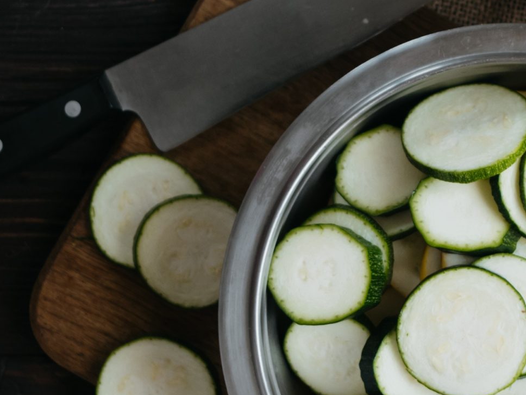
<question>Depth reading at the sliced zucchini at (464, 333) (centimeters)? Reply in plain English.</question>
<answer>The camera depth at the sliced zucchini at (464, 333) is 48.1 cm.</answer>
<question>Depth reading at the chef's knife (centimeters)? Reply in plain English.</question>
<answer>The camera depth at the chef's knife is 55.2 cm.</answer>
<question>Is the breadth of the sliced zucchini at (464, 333) smaller than 3.6 cm? (Y/N)</question>
<answer>N</answer>
<question>how far apart the sliced zucchini at (464, 333) and the chef's knife at (225, 58)
Report lengths in centimeters. Reply in plain English.</question>
<answer>A straight line from the sliced zucchini at (464, 333) to the chef's knife at (225, 58) would be 17.8 cm long.</answer>
